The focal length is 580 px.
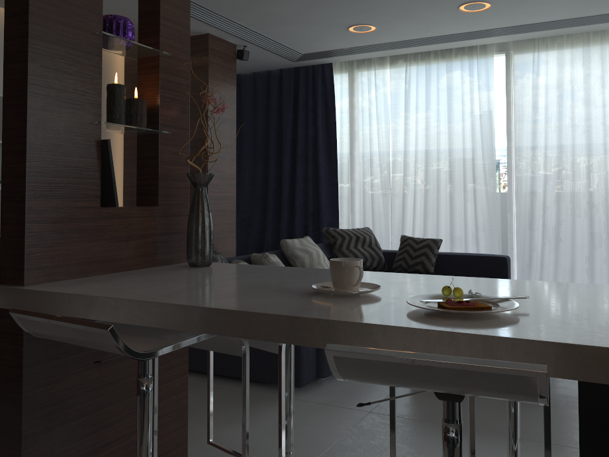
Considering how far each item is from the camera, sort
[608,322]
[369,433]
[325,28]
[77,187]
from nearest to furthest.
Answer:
1. [608,322]
2. [77,187]
3. [369,433]
4. [325,28]

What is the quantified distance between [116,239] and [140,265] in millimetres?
152

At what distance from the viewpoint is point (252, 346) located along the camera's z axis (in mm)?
1854

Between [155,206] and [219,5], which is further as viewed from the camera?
[219,5]

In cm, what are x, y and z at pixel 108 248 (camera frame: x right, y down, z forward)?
(-64, 6, 194)

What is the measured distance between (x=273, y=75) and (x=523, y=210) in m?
3.19

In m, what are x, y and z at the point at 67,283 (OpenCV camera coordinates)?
(-0.69, 0.16, 1.73)

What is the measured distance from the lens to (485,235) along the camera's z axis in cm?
591

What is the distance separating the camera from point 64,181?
69.7 inches

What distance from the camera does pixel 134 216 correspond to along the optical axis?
2.04 m

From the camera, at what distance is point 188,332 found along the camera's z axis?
150 centimetres

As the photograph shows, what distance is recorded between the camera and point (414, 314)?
1.24 metres

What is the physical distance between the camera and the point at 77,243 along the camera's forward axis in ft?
5.98

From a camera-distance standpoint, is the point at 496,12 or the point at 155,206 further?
the point at 496,12

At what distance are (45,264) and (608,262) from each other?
5042 mm

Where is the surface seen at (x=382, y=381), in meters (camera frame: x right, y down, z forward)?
(0.14, 0.28, 1.08)

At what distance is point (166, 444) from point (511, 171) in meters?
4.61

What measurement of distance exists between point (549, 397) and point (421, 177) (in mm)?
4994

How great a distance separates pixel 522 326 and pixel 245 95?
6.25 metres

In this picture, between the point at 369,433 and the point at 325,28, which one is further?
the point at 325,28

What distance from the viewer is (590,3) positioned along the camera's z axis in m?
4.48

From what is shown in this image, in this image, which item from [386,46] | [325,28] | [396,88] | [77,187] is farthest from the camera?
[396,88]

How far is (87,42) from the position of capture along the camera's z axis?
1821 mm
